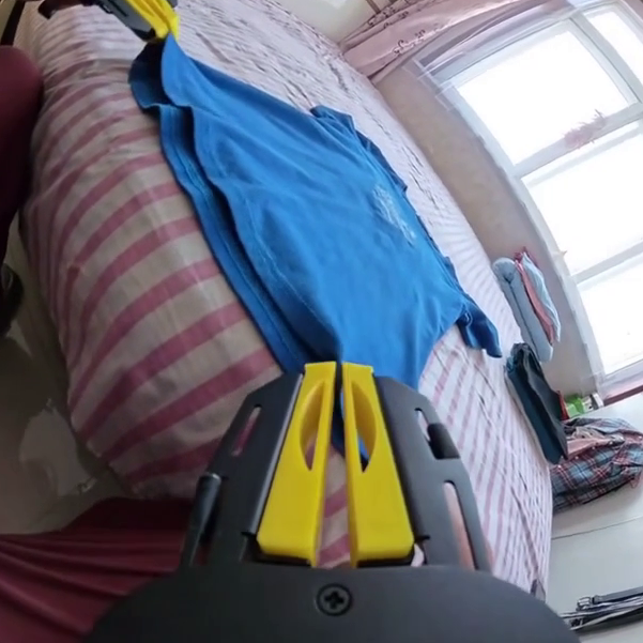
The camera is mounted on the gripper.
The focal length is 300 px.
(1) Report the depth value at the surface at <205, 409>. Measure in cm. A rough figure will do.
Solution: Looks like 24 centimetres.
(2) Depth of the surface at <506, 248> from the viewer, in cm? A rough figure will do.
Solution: Depth: 231 centimetres.
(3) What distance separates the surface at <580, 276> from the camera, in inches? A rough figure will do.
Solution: Roughly 86 inches.
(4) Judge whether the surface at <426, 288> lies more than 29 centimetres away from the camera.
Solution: yes
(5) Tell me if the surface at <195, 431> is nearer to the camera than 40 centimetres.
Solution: yes
